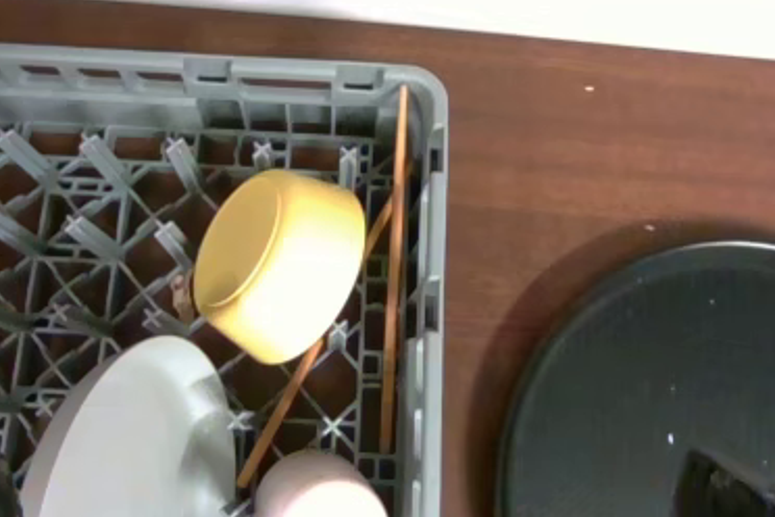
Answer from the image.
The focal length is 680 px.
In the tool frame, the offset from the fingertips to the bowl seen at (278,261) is 39 mm to the left, 94 mm down and 252 mm forward.
